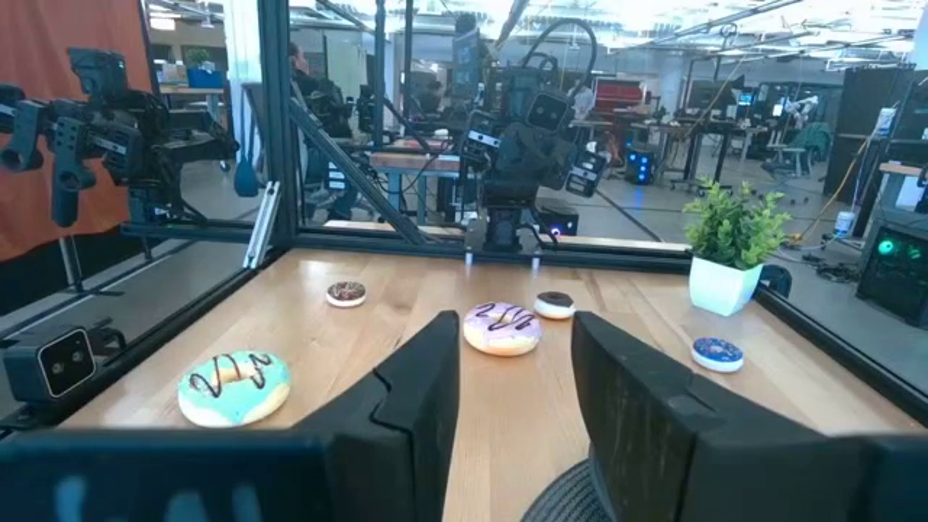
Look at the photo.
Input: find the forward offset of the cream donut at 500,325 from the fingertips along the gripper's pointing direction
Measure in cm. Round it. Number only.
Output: 34
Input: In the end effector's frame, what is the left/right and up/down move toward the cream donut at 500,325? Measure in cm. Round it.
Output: right 3, down 18
